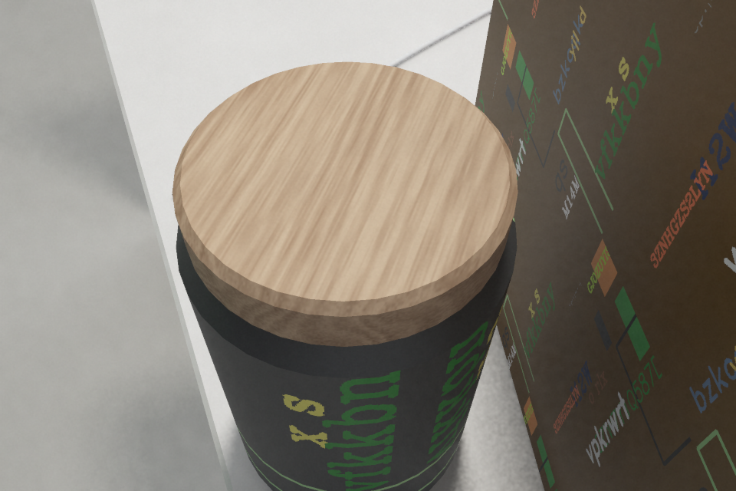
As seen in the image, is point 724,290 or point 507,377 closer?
point 724,290

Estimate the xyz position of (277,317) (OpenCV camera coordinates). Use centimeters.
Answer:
(-1.7, 1.3, 12.4)

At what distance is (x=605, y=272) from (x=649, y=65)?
5.1 cm

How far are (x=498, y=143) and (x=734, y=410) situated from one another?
68mm

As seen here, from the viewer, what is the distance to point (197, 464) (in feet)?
2.98

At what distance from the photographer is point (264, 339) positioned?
134mm

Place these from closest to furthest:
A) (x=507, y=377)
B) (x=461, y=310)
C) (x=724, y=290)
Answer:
(x=724, y=290) → (x=461, y=310) → (x=507, y=377)

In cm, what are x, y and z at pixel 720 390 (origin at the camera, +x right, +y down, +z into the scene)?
(6.2, 2.6, 11.8)

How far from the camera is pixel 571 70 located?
6.60 inches

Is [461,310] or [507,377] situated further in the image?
[507,377]

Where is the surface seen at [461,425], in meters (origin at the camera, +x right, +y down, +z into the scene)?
(0.027, 0.053, 0.195)

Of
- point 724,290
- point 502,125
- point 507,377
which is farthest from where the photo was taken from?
point 507,377

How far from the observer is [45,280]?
1089 millimetres

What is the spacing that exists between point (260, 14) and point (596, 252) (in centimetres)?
28.9

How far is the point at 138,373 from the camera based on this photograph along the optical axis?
0.99 meters

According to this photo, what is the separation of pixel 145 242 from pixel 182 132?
86.3 centimetres

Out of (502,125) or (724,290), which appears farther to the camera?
(502,125)

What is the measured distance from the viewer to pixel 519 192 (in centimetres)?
21.8

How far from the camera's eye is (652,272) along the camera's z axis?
0.452 ft

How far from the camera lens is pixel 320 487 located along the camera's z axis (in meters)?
0.19

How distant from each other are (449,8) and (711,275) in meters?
0.31

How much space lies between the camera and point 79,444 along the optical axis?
0.92m
